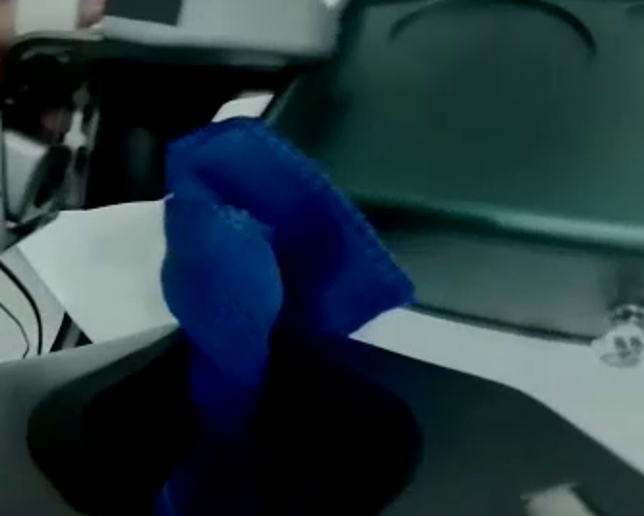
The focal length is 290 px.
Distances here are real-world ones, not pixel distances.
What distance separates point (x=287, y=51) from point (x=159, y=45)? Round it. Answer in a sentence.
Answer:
The distance is about 0.05m.
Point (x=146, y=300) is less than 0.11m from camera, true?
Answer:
no
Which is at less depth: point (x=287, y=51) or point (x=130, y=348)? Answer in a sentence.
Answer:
I'd say point (x=130, y=348).
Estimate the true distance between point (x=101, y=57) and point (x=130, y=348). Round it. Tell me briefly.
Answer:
Somewhere around 0.10m.
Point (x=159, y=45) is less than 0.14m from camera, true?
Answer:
yes
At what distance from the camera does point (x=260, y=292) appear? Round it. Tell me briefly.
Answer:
0.07m or so.
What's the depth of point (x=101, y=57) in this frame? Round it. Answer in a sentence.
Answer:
It's roughly 0.07m from the lens.
